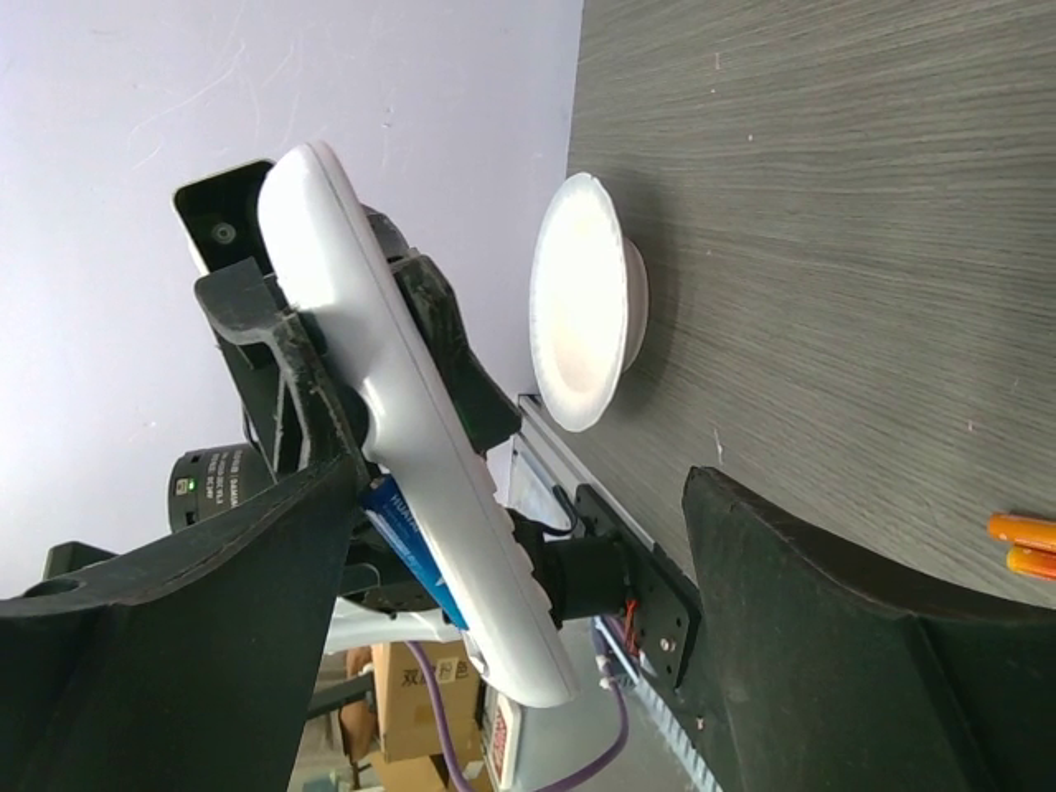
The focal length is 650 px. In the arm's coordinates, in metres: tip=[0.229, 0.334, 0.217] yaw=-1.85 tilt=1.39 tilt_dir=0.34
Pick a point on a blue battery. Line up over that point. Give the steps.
Blue battery: pixel (383, 502)
Going straight down, the gripper lands at: (518, 473)
Gap right in the picture ≈ -0.006 m
Gap up in the picture ≈ -0.006 m
Picture right, in the arm's axes = (cos(yaw), sin(yaw)) = (cos(-1.85), sin(-1.85)) = (-0.276, -0.961)
Picture up, in the arm's axes = (-sin(yaw), cos(yaw)) = (0.961, -0.276)
Move = gap right × picture right + gap up × picture up = -0.006 × (-0.276, -0.961) + (-0.006) × (0.961, -0.276) = (-0.004, 0.007) m
Goal = tip + move = (0.229, 0.334) + (-0.004, 0.007) = (0.225, 0.341) m
Length of the move = √((-0.004)² + 0.007²) = 0.008 m
Already lined up (within 0.02 m)? 0.008 < 0.02, so yes
